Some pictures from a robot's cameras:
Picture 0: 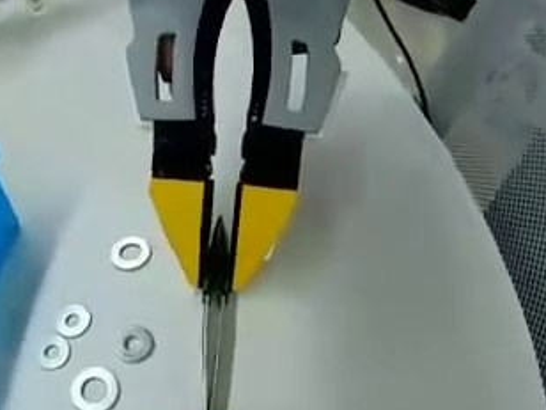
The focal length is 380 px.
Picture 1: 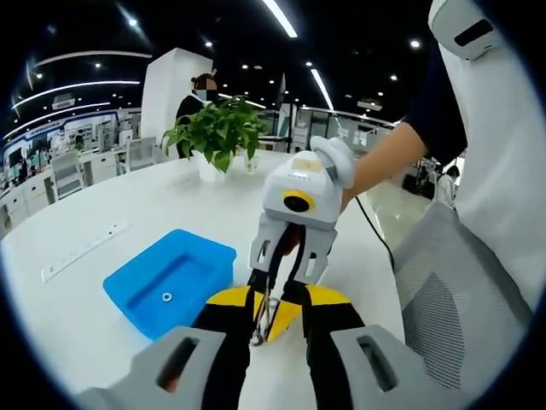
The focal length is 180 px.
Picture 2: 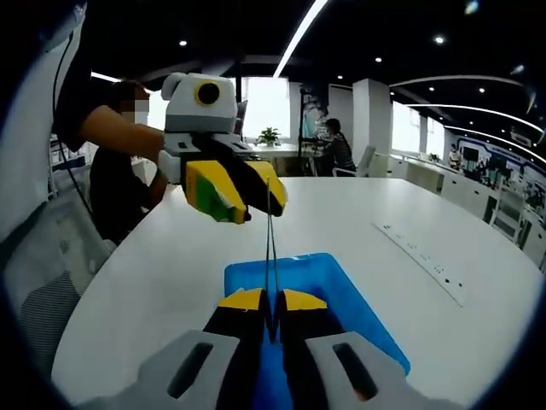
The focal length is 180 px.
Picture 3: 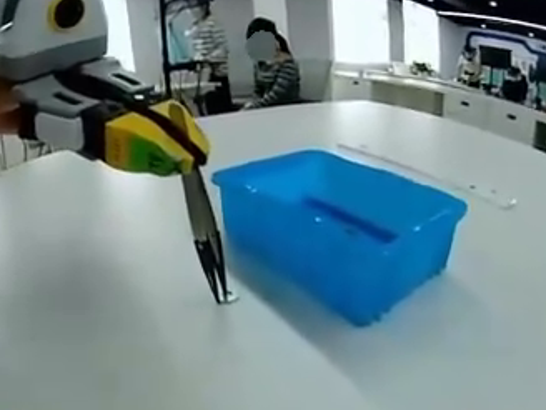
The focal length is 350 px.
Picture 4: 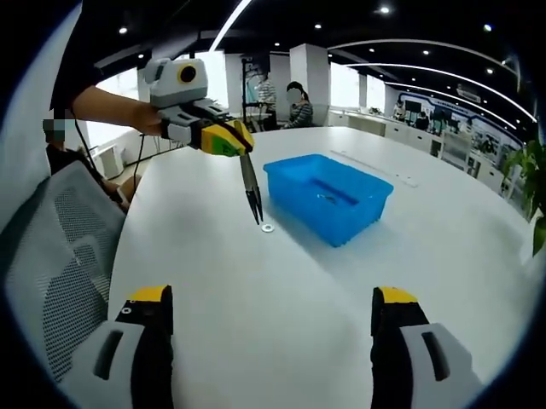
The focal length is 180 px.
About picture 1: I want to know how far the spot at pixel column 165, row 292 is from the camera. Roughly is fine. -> 20 cm
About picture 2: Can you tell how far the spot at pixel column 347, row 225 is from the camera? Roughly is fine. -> 38 cm
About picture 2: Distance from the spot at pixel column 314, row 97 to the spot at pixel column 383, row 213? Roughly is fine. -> 171 cm
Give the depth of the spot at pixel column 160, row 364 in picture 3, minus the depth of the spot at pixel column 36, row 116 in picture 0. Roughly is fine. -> -10 cm
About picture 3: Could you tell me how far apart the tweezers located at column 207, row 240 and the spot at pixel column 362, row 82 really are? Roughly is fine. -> 329 cm
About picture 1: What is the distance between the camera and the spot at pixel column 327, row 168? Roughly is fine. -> 15 cm
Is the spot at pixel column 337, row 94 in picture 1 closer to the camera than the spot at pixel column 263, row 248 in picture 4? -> no
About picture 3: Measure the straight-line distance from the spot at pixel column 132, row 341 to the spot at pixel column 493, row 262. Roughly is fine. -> 28 cm
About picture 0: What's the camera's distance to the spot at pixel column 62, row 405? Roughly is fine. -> 11 cm
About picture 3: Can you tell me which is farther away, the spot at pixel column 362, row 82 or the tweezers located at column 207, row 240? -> the spot at pixel column 362, row 82
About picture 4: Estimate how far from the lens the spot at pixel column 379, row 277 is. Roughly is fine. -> 15 cm
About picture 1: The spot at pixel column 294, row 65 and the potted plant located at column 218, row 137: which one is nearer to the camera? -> the potted plant located at column 218, row 137
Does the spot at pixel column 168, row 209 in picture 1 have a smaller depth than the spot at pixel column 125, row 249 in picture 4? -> no
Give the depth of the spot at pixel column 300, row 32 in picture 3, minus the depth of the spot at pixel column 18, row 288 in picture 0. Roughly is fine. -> 393 cm
